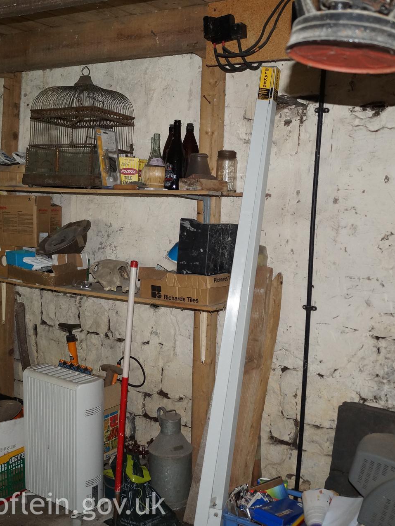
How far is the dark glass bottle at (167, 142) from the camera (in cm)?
267.6
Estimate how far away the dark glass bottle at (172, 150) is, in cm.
265.6
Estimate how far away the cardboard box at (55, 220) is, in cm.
314.8
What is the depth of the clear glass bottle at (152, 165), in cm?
250.8
